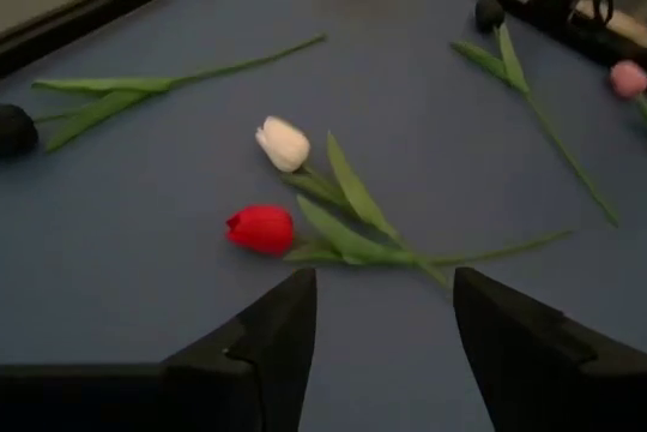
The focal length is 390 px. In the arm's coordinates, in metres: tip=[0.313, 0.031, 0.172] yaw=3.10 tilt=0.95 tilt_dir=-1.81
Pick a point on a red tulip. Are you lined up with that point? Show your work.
Red tulip: pixel (262, 228)
Where the gripper would land if it went straight down: (296, 390)
Gap right in the image ≈ -0.036 m
Gap up in the image ≈ 0.097 m
Image right, in the arm's axes = (cos(yaw), sin(yaw)) = (cos(3.10), sin(3.10)) = (-0.999, 0.042)
Image up, in the arm's axes = (-sin(yaw), cos(yaw)) = (-0.042, -0.999)
Move = gap right × image right + gap up × image up = -0.036 × (-0.999, 0.042) + 0.097 × (-0.042, -0.999) = (0.032, -0.098) m
Target = tip + move = (0.313, 0.031) + (0.032, -0.098) = (0.345, -0.067) m
Distance to move = √(0.032² + (-0.098)²) = 0.103 m
Lined up (within 0.02 m)? 0.103 ≥ 0.02, so no
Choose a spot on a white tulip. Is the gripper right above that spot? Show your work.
White tulip: pixel (284, 143)
Where the gripper would land if it went straight down: (296, 390)
Gap right in the image ≈ -0.029 m
Gap up in the image ≈ 0.178 m
Image right, in the arm's axes = (cos(yaw), sin(yaw)) = (cos(3.10), sin(3.10)) = (-0.999, 0.042)
Image up, in the arm's axes = (-sin(yaw), cos(yaw)) = (-0.042, -0.999)
Move = gap right × image right + gap up × image up = -0.029 × (-0.999, 0.042) + 0.178 × (-0.042, -0.999) = (0.021, -0.179) m
Target = tip + move = (0.313, 0.031) + (0.021, -0.179) = (0.334, -0.148) m
Distance to move = √(0.021² + (-0.179)²) = 0.180 m
Lined up (within 0.02 m)? 0.180 ≥ 0.02, so no
